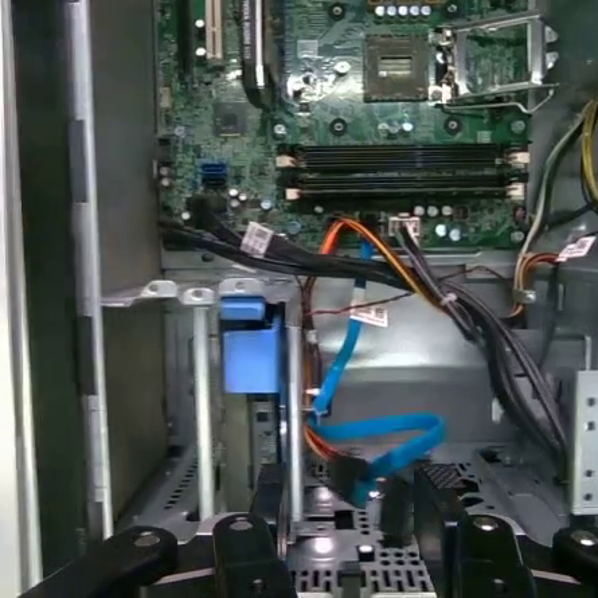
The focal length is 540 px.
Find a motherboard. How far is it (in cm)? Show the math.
Position in the image: (359, 86)
Endpoints: (159, 102), (532, 102)
Apparent span = 532 - 159 = 373 px
Actual span ~ 24.7 cm
Depth = focal length * actual span / apparent span = 540 * 24.7 / 373 = 35.8 cm
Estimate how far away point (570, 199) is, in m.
0.36
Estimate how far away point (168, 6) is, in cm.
35.4
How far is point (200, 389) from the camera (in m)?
0.23
